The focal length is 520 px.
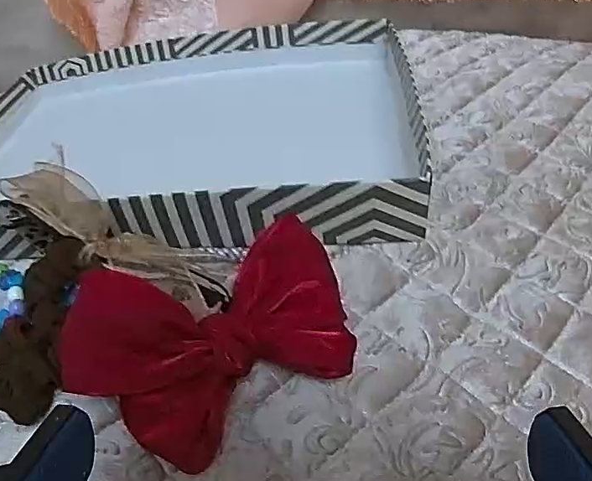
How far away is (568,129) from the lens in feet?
0.998

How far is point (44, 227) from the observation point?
0.721 ft

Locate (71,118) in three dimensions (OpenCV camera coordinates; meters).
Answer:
(-0.188, -0.104, 0.398)

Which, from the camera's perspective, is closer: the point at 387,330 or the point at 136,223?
the point at 387,330

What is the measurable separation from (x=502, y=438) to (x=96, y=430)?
15.0cm

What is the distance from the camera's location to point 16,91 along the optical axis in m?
0.401

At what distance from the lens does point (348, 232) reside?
23.8 cm

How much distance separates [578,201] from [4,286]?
30.8 cm

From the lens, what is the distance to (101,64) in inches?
16.53

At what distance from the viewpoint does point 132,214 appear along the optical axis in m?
0.238

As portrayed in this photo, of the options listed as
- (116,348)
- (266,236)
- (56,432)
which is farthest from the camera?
(266,236)

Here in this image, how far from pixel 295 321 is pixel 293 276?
0.67 inches

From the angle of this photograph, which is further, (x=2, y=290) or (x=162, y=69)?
(x=162, y=69)

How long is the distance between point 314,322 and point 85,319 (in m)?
0.084

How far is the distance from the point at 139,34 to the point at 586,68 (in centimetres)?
43.6

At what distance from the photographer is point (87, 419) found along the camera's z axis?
105 mm

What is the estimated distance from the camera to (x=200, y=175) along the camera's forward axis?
302mm

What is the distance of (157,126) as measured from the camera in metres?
0.359

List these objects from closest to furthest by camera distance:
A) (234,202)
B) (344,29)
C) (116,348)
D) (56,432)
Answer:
(56,432) < (116,348) < (234,202) < (344,29)

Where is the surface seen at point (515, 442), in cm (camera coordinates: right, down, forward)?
(7.5, 6.8, 15.6)

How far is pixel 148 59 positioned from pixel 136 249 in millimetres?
279

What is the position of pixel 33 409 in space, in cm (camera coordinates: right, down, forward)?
(-10.4, 6.5, 17.7)

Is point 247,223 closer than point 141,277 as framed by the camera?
No
